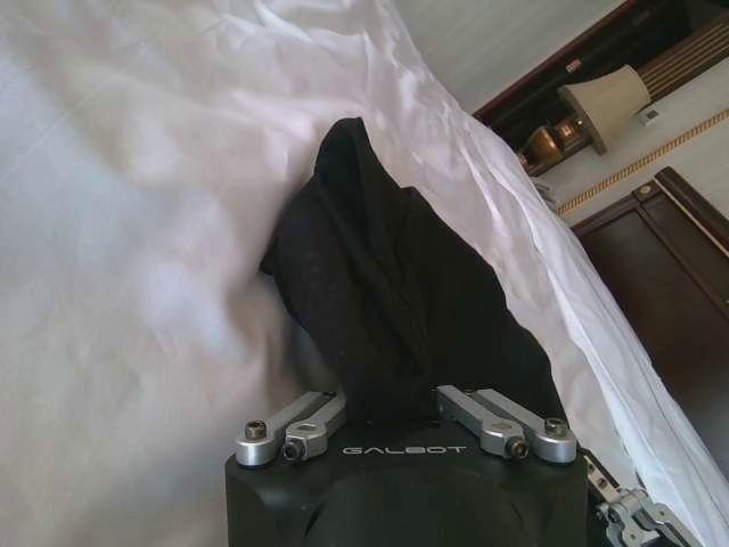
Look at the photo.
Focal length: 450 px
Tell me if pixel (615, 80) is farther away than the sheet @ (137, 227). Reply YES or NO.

YES

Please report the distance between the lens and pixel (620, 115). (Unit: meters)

2.24m

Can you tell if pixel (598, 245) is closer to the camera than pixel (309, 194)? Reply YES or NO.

NO

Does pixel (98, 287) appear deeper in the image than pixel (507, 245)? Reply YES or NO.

NO

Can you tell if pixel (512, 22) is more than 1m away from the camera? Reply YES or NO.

YES

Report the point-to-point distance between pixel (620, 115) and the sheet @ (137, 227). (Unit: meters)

2.62m

